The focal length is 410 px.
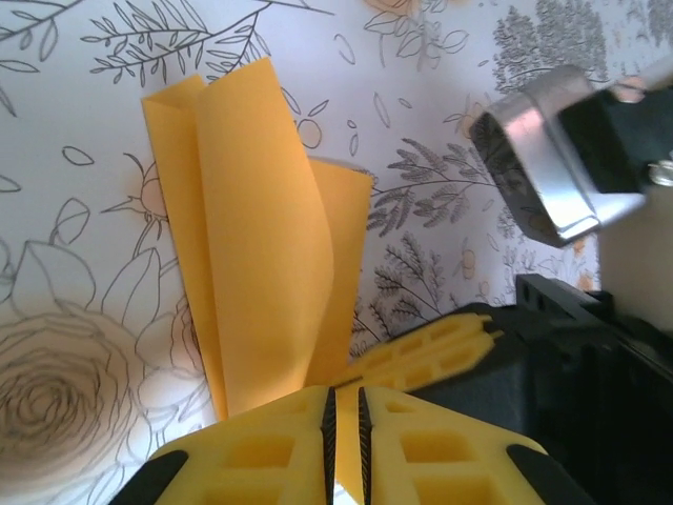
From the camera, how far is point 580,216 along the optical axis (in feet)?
0.327

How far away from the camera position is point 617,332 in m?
0.107

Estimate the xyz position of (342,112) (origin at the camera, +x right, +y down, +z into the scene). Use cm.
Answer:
(0.1, -4.8, 13.9)

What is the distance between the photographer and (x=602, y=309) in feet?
0.408

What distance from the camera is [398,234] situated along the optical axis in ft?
0.521

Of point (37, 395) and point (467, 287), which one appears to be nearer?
point (37, 395)

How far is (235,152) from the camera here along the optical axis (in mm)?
104

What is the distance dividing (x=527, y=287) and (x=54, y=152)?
0.490 ft

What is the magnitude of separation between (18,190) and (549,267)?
250mm

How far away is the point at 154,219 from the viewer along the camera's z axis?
0.102 metres

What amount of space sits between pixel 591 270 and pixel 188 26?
0.948 ft

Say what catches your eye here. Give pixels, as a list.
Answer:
- paper plane [264, 233]

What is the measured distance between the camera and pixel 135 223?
9.9cm

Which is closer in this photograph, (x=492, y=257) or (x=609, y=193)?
(x=609, y=193)

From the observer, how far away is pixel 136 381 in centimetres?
10.1

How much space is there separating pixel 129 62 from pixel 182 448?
0.285 ft

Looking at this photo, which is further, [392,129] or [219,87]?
[392,129]

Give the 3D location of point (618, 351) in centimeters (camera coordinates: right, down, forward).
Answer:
(7.1, 2.5, 10.3)
